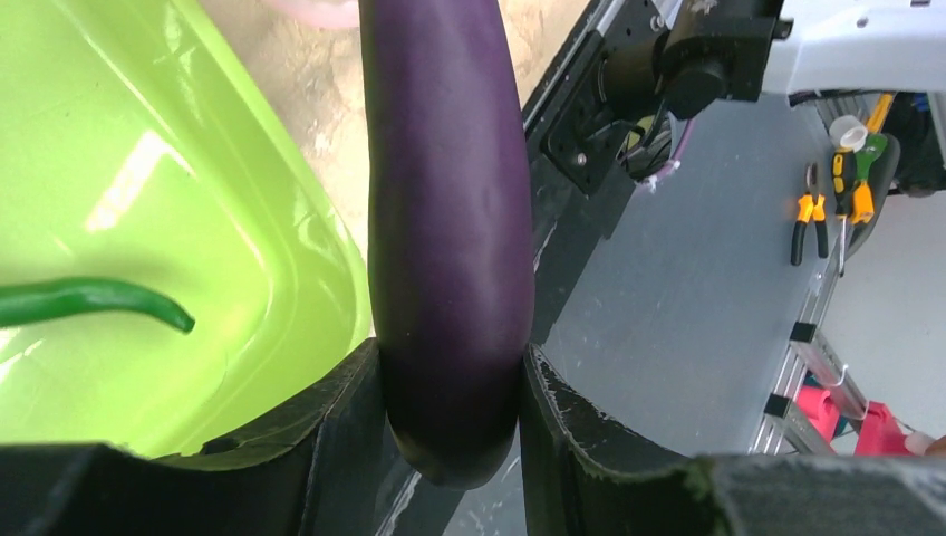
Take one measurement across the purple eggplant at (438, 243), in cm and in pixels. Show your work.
Physical size: about 4.2 cm
Edges: (368, 246), (532, 240)
Size in pixels = sqrt((532 - 368)^2 + (246 - 240)^2) = 164 px
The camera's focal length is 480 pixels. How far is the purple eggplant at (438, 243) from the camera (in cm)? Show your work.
Depth = focal length * physical size / size in pixels = 480 * 4.2 / 164 = 12.3 cm
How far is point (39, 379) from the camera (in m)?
0.227
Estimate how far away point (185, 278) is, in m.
0.259
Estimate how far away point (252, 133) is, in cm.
21.5
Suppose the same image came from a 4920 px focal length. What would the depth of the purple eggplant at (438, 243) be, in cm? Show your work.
Depth = focal length * physical size / size in pixels = 4920 * 4.2 / 164 = 126.0 cm
